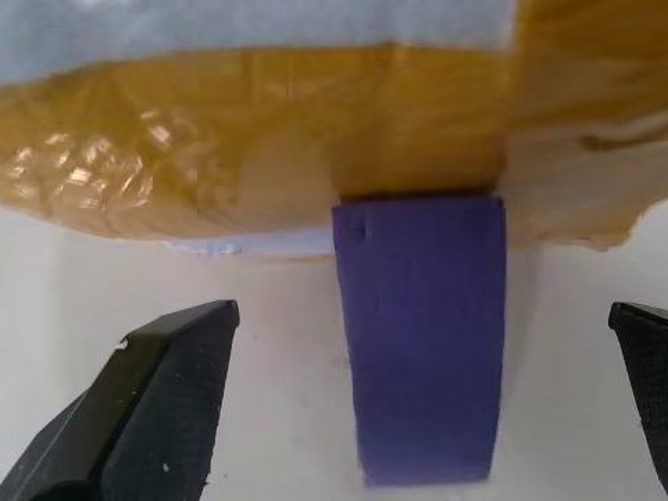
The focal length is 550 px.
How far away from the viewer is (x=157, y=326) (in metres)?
0.085

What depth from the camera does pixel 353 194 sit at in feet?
0.280

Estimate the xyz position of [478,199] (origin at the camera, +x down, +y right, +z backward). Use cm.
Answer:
(-0.7, 2.0, -7.4)

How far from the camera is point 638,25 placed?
0.152 ft

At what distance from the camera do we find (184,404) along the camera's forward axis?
7.8 cm

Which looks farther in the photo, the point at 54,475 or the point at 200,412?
the point at 200,412

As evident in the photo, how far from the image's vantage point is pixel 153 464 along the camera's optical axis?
0.068 metres

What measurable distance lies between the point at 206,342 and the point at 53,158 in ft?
0.115

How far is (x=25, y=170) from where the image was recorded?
85 mm

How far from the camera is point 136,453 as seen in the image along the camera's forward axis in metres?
0.065

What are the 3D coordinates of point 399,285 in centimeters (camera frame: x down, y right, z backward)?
(0.5, 0.9, -7.8)

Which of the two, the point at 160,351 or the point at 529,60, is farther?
the point at 160,351

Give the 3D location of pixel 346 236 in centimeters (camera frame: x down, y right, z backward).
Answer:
(-0.2, 0.2, -7.7)

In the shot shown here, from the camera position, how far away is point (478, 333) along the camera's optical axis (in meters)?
0.079

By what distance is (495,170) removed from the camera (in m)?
0.074

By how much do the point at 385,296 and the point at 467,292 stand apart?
1.2 centimetres

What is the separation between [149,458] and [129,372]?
0.037ft

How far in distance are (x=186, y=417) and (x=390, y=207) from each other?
4.2cm

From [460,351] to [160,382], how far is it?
0.042 m
